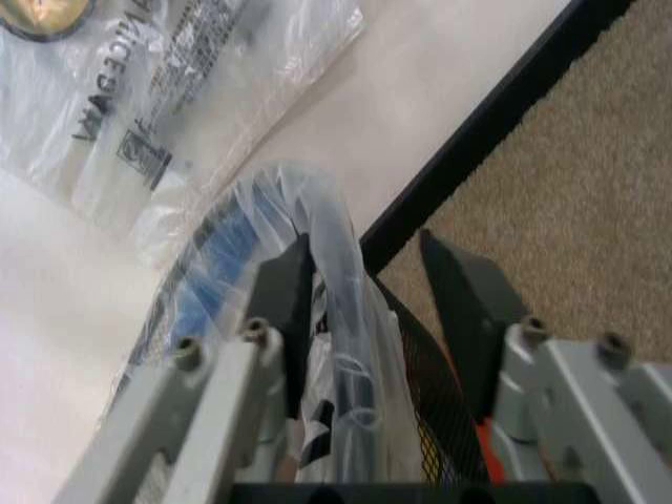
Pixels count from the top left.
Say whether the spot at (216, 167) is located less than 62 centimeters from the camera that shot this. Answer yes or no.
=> yes
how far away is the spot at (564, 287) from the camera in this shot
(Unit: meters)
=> 0.302 meters
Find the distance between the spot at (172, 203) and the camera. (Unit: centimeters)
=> 36.4 centimeters
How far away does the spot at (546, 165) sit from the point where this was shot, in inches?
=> 14.0 inches
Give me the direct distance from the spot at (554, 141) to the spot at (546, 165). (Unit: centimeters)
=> 2.2 centimeters
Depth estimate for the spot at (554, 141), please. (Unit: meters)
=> 0.357 meters
